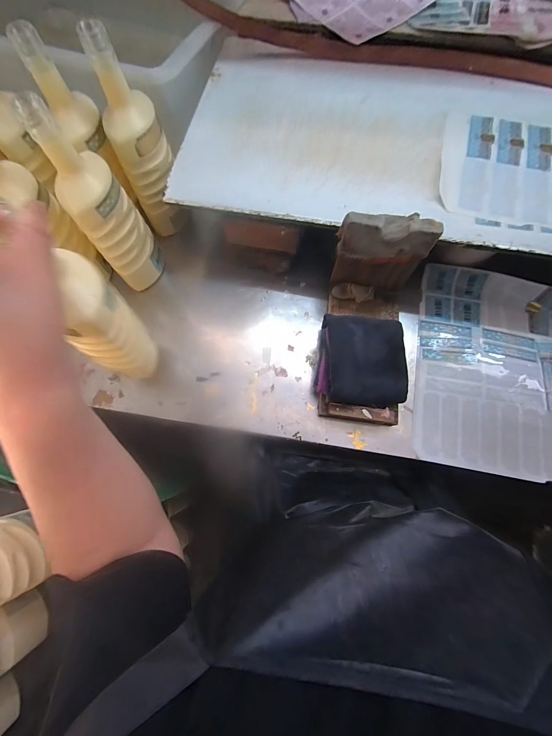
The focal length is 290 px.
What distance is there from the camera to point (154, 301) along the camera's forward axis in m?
0.517

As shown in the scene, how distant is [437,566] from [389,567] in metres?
0.041

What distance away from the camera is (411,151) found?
43.6 cm

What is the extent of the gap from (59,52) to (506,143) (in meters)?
0.653

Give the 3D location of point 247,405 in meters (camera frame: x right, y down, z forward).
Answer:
(-0.045, 0.058, 0.445)

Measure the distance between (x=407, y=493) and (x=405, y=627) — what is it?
20.0 centimetres

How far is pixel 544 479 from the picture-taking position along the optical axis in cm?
41.5

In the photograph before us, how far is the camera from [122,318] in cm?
32.1

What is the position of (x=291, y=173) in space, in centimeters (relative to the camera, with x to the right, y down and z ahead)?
(2.3, -29.6, 43.8)

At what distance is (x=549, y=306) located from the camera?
0.469 metres

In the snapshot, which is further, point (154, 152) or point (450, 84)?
point (450, 84)

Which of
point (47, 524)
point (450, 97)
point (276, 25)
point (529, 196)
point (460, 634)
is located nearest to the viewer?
point (460, 634)

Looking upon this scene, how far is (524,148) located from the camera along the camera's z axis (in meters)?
0.425

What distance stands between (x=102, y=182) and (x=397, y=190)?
39.5cm

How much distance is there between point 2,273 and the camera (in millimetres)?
173

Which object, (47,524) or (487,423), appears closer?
(47,524)

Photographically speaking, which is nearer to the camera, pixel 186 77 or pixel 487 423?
pixel 487 423

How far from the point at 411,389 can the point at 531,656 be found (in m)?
0.317

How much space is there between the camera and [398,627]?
20.3 cm

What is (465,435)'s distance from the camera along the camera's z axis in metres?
0.434

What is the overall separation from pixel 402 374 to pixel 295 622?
31.1 cm

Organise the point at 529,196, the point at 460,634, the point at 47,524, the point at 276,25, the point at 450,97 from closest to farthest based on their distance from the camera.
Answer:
the point at 460,634 < the point at 47,524 < the point at 529,196 < the point at 450,97 < the point at 276,25

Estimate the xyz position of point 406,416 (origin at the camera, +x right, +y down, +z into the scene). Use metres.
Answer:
(0.201, 0.075, 0.444)
